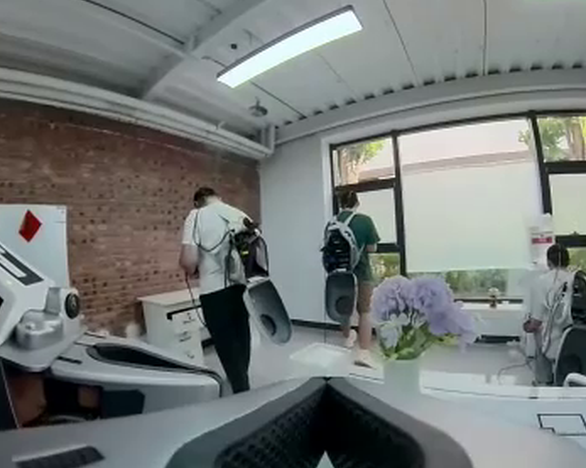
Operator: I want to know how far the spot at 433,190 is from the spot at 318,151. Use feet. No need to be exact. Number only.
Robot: 5
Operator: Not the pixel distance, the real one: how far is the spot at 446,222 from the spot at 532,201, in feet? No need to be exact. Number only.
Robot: 3
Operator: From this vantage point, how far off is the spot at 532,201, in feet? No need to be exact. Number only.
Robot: 7
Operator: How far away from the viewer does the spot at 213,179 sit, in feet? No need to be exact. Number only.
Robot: 11
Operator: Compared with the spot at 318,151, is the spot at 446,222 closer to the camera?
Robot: Yes.
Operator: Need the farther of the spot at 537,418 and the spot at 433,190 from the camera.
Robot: spot at 433,190
